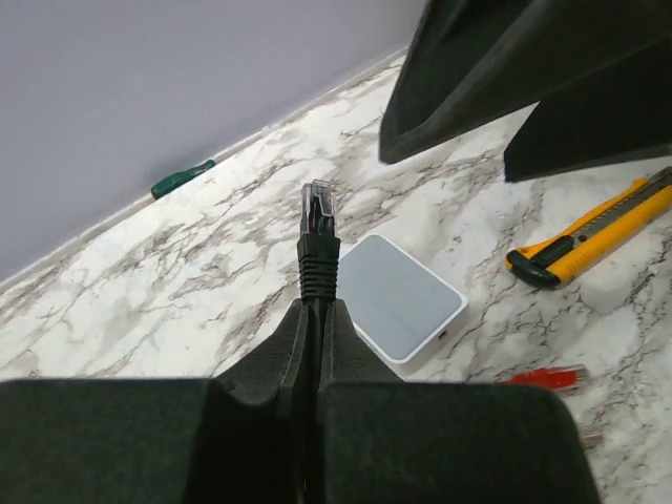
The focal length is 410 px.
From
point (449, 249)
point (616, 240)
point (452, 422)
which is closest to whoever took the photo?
point (452, 422)

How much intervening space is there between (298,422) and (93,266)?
471mm

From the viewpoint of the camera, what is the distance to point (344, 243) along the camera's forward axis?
37.3 cm

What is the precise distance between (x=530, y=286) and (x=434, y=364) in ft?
0.299

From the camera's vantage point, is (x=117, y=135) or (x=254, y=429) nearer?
(x=254, y=429)

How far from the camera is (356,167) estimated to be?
430 mm

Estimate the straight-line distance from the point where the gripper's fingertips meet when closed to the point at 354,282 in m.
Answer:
0.168

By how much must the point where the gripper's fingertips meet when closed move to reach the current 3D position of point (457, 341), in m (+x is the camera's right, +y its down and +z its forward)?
(0.089, 0.040, 0.139)

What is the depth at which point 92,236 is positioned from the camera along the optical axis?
1.661ft

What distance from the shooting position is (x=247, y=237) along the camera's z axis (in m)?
0.417

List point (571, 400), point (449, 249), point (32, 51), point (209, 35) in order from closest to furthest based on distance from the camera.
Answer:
1. point (571, 400)
2. point (449, 249)
3. point (32, 51)
4. point (209, 35)

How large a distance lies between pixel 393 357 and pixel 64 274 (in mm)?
412

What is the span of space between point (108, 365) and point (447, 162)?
36.8 centimetres

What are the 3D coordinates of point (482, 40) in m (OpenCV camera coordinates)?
(0.032, -0.049, 0.093)

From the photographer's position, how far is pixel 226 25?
1.487 ft

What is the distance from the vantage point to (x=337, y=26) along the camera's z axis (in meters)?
0.509

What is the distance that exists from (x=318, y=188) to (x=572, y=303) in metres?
0.221

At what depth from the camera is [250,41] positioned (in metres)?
0.475

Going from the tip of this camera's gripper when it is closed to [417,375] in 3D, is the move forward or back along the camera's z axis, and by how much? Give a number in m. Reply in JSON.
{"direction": "forward", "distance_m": 0.134}

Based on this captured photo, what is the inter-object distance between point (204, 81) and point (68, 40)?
5.28 inches

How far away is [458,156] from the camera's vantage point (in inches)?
15.53

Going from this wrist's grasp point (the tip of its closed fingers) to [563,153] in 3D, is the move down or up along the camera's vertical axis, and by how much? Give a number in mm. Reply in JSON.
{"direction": "up", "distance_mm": 53}

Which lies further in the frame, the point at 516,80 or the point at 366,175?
the point at 366,175

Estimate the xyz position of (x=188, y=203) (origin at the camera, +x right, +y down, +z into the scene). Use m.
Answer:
(-0.178, -0.064, 0.484)

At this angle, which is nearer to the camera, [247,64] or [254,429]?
[254,429]

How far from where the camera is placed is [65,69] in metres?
0.415

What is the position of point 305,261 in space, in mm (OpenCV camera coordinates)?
(-12, 2, 139)
